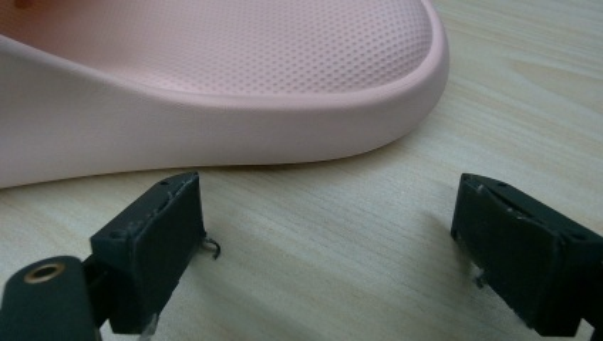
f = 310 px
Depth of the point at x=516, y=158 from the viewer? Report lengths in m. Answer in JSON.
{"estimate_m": 0.124}
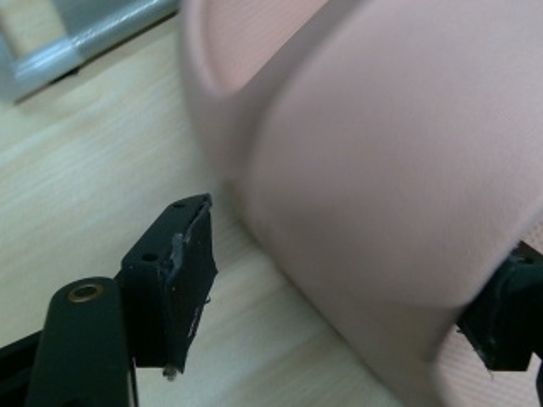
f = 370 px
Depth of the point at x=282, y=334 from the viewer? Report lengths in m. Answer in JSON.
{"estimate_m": 0.139}
